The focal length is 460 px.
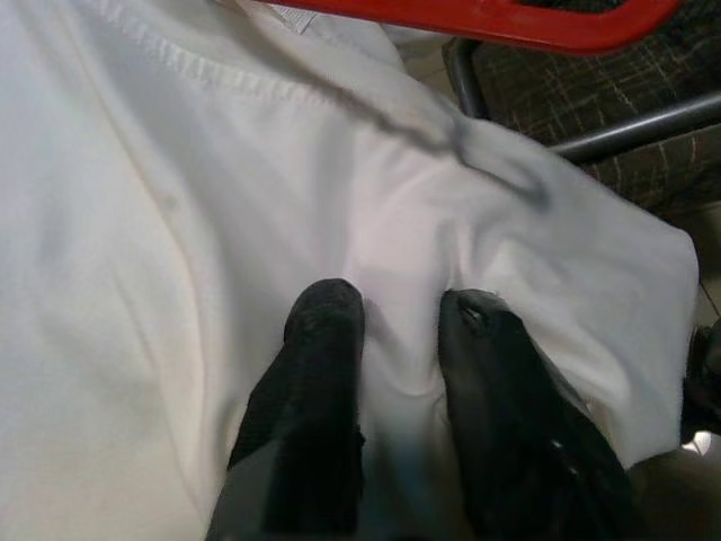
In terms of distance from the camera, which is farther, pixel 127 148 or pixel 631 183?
pixel 631 183

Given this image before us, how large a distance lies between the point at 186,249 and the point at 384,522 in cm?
6.8

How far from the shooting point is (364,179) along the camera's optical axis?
0.122 metres

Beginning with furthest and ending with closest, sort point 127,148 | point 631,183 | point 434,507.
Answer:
point 631,183 > point 127,148 > point 434,507

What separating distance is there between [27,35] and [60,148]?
0.040m

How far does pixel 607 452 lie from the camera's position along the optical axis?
6.2cm

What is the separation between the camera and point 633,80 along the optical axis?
453 mm

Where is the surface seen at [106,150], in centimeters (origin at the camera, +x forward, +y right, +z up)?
(11.3, -6.5, 3.2)

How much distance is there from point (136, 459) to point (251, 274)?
42 mm

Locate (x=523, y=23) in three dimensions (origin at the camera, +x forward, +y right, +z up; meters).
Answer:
(0.089, 0.031, 0.050)

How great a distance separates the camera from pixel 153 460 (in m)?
0.083

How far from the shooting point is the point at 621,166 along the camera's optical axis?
17.39 inches

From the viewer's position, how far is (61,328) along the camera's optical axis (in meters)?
0.095

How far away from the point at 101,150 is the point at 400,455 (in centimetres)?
10.2

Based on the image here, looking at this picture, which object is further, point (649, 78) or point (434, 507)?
point (649, 78)

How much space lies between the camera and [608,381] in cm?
9.8

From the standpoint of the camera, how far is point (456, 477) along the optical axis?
0.262 feet

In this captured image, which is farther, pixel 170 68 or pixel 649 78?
pixel 649 78

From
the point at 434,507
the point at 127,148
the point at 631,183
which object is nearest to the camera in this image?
the point at 434,507

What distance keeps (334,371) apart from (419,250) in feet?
0.160

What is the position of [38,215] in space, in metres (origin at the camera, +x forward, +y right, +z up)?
(0.108, -0.078, 0.014)

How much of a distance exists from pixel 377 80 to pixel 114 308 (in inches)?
3.35

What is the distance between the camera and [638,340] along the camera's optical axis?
0.355ft
